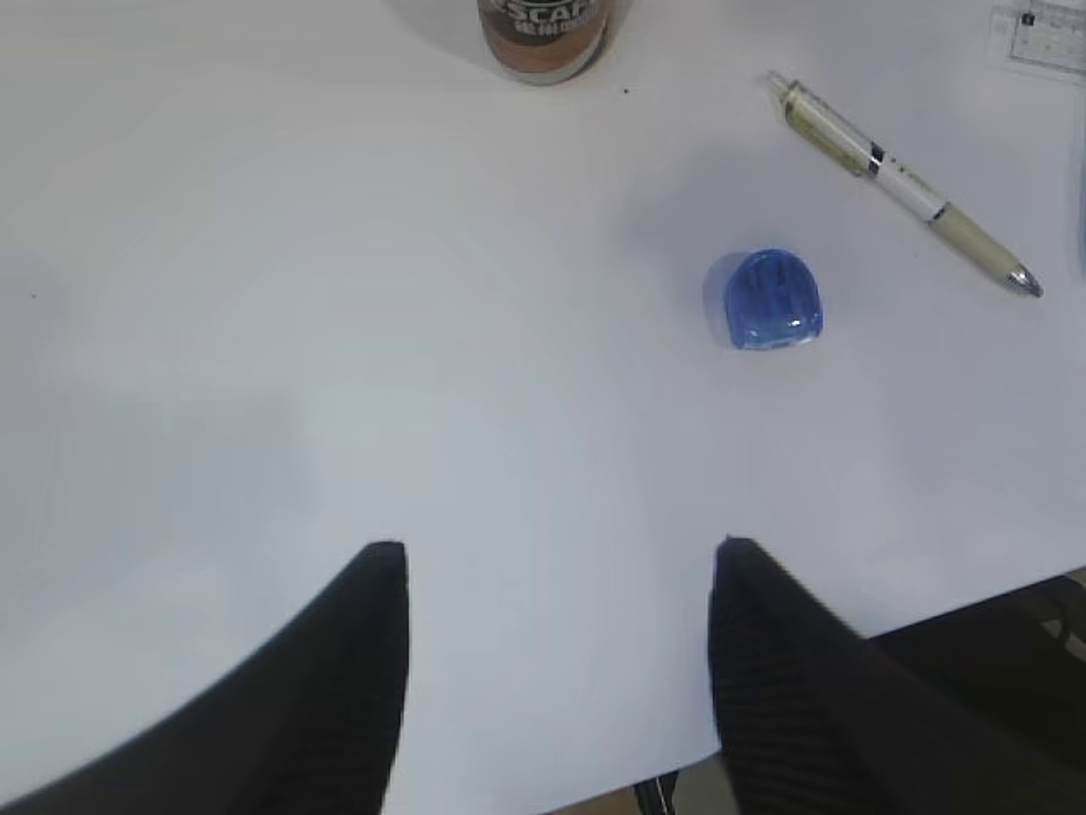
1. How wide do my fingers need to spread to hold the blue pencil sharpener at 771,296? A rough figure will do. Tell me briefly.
Looks like 0.04 m.
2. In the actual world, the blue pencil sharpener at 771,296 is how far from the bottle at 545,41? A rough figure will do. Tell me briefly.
Around 0.14 m, point to point.
